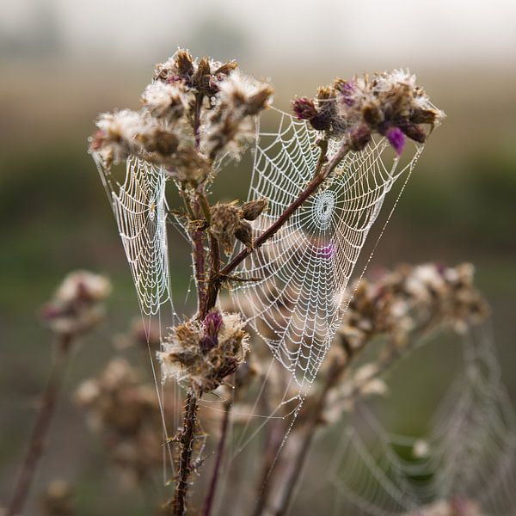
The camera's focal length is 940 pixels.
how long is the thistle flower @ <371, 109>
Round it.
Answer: approx. 7 cm
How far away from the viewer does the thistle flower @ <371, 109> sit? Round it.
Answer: approx. 45 cm
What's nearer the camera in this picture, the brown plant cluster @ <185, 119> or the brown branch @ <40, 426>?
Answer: the brown plant cluster
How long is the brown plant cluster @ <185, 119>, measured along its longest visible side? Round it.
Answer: approx. 9 cm
